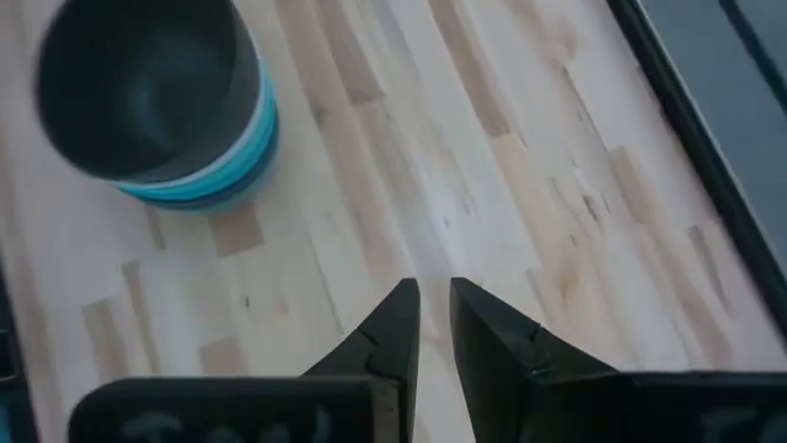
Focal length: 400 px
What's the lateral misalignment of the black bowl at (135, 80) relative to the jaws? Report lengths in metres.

0.221 metres to the left

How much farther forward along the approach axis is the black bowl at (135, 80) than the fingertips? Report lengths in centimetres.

24.3 centimetres

